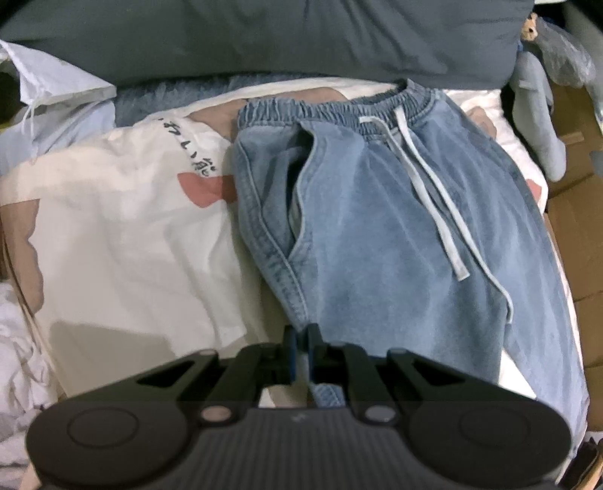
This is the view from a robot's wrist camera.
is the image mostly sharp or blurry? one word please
sharp
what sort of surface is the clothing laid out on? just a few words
cream printed fabric, like bedding
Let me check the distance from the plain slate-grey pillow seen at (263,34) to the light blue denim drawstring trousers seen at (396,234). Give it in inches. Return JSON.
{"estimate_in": 10.2}
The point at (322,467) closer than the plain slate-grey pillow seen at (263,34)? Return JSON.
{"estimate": true}
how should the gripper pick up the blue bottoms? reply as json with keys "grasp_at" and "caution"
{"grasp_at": "the gathered elastic waistband", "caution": "don't snag the loose white drawstrings"}
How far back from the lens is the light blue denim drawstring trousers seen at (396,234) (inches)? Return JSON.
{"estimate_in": 10.2}
